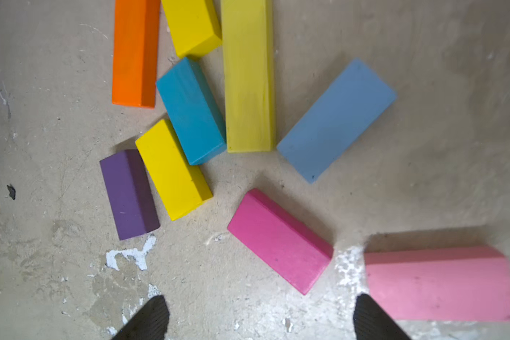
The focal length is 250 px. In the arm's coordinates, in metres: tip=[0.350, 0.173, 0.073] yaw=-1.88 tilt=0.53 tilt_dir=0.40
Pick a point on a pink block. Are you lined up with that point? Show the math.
Pink block: at (268, 230)
Going straight down, the gripper lands at: (290, 257)
Error right in the image ≈ -0.014 m
Error up in the image ≈ 0.013 m
Image right, in the arm's axes = (cos(yaw), sin(yaw)) = (cos(-1.88), sin(-1.88)) = (-0.304, -0.953)
Image up, in the arm's axes = (-sin(yaw), cos(yaw)) = (0.953, -0.304)
Move = error right × image right + error up × image up = -0.014 × (-0.304, -0.953) + 0.013 × (0.953, -0.304) = (0.017, 0.009) m
Goal = tip + move = (0.350, 0.173) + (0.017, 0.009) = (0.367, 0.182) m
Distance to move = √(0.017² + 0.009²) = 0.019 m
Lined up (within 0.02 m)? 0.019 < 0.02, so yes
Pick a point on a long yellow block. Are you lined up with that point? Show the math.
Long yellow block: at (183, 189)
Going straight down, the gripper lands at: (290, 257)
Error right in the image ≈ -0.074 m
Error up in the image ≈ 0.033 m
Image right, in the arm's axes = (cos(yaw), sin(yaw)) = (cos(-1.88), sin(-1.88)) = (-0.304, -0.953)
Image up, in the arm's axes = (-sin(yaw), cos(yaw)) = (0.953, -0.304)
Move = error right × image right + error up × image up = -0.074 × (-0.304, -0.953) + 0.033 × (0.953, -0.304) = (0.054, 0.060) m
Goal = tip + move = (0.350, 0.173) + (0.054, 0.060) = (0.404, 0.233) m
Distance to move = √(0.054² + 0.060²) = 0.081 m
Lined up (within 0.02 m)? 0.081 ≥ 0.02, so no
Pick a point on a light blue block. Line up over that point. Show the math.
Light blue block: at (357, 97)
Going straight down, the gripper lands at: (290, 257)
Error right in the image ≈ 0.033 m
Error up in the image ≈ 0.083 m
Image right, in the arm's axes = (cos(yaw), sin(yaw)) = (cos(-1.88), sin(-1.88)) = (-0.304, -0.953)
Image up, in the arm's axes = (-sin(yaw), cos(yaw)) = (0.953, -0.304)
Move = error right × image right + error up × image up = 0.033 × (-0.304, -0.953) + 0.083 × (0.953, -0.304) = (0.069, -0.057) m
Goal = tip + move = (0.350, 0.173) + (0.069, -0.057) = (0.419, 0.116) m
Distance to move = √(0.069² + (-0.057)²) = 0.089 m
Lined up before moving (within 0.02 m)? 0.089 ≥ 0.02, so no
